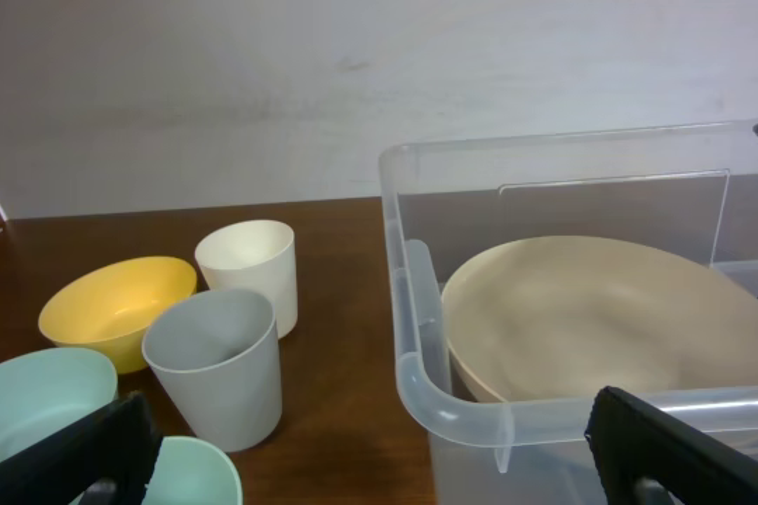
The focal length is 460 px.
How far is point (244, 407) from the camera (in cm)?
26.6
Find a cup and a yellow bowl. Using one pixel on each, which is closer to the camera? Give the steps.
Cup: pixel (209, 342), depth: about 29.9 cm
Yellow bowl: pixel (97, 316), depth: about 39.7 cm
Compare the depths: 29.9 < 39.7
Closer: cup
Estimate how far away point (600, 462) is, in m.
0.092
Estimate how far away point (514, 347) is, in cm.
32.6
